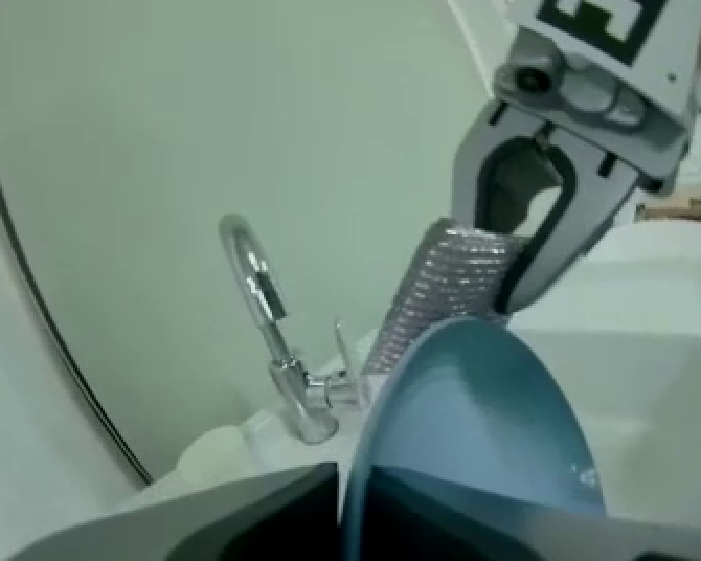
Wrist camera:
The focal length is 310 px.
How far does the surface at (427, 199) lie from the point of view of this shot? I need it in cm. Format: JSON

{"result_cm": 82.7}

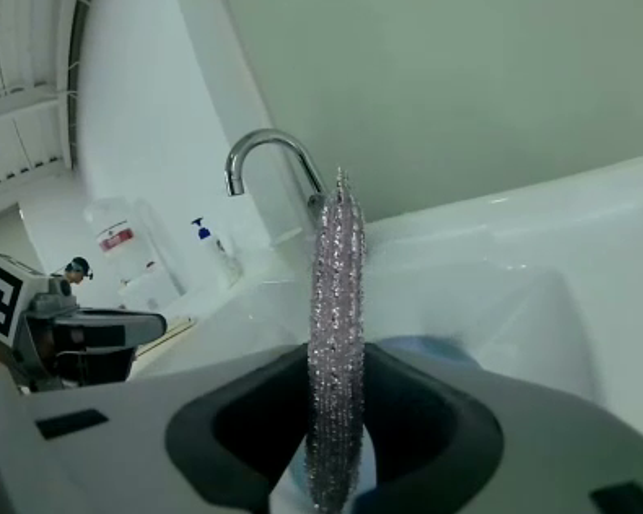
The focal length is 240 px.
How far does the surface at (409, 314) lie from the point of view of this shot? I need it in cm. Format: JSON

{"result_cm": 34.4}

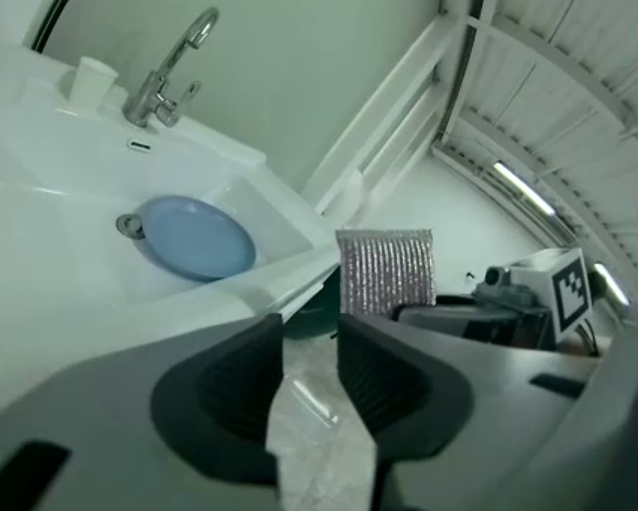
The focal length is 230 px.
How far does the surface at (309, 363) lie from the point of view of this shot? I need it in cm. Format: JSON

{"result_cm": 135.3}

